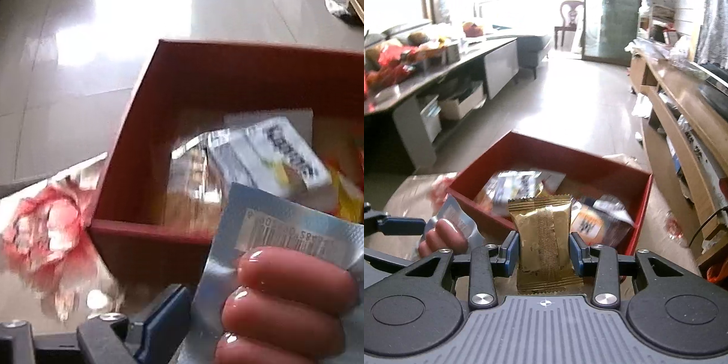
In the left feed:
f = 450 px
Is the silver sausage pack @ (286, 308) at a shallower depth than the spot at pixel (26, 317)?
yep
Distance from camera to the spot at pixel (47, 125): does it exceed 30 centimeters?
yep
